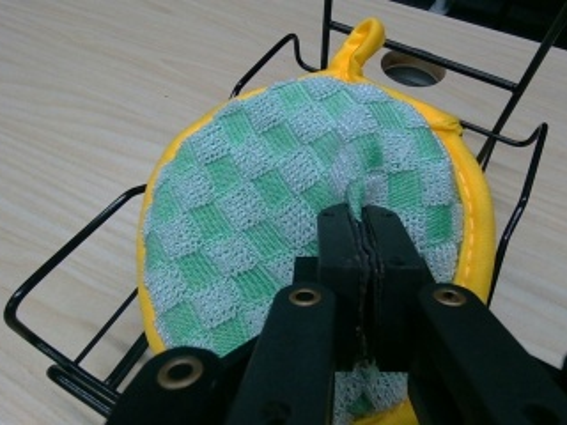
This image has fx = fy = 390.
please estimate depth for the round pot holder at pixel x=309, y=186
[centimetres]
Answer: About 12.0 cm.
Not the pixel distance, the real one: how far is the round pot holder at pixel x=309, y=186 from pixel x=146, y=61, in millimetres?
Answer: About 236 mm.
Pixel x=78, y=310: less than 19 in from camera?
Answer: Yes.
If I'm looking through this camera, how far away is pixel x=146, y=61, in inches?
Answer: About 11.8 in.
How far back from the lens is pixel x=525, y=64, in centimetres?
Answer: About 28.5 cm.
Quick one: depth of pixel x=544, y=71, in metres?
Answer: About 0.279 m.
